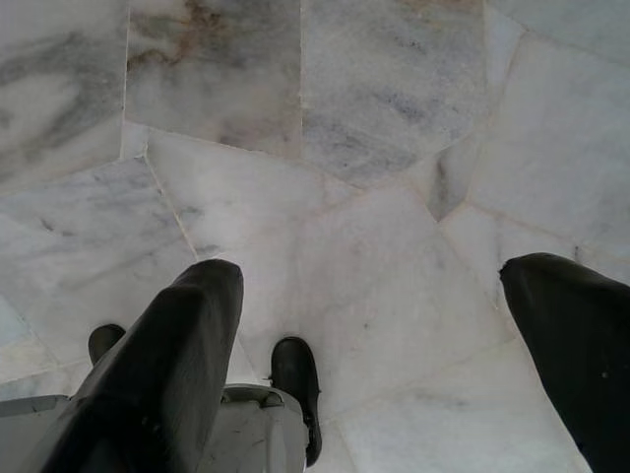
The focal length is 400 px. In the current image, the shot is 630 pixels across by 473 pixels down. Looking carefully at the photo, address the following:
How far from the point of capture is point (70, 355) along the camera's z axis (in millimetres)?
668

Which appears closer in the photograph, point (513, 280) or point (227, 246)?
point (513, 280)

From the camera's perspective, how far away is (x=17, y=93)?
0.69 metres

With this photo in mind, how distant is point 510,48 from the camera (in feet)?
2.22

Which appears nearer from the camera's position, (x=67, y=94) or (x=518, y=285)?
(x=518, y=285)

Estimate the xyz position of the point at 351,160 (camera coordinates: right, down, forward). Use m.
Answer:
(0.061, -0.120, 0.674)

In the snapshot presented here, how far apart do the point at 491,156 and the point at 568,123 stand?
0.14 metres

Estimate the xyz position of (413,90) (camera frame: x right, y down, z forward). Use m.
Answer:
(0.168, -0.240, 0.676)

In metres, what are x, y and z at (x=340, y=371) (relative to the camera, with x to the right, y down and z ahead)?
(0.041, 0.234, 0.662)

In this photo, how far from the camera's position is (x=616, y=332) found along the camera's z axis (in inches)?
2.54

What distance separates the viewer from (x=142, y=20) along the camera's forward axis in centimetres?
69.2

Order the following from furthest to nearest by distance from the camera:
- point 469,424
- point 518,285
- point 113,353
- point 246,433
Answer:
point 469,424, point 246,433, point 518,285, point 113,353

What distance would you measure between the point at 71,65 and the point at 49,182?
21.0cm

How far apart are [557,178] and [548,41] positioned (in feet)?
0.78

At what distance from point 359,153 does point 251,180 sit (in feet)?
0.62

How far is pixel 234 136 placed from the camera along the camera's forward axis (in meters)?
0.68

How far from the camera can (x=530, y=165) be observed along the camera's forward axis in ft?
2.19

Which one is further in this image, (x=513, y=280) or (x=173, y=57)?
(x=173, y=57)

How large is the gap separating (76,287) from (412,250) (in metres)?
0.58

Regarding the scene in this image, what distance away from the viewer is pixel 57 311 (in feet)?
2.21

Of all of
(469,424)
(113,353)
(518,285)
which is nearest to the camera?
(113,353)

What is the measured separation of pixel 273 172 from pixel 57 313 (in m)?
0.44

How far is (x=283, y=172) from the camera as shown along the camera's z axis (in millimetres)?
679
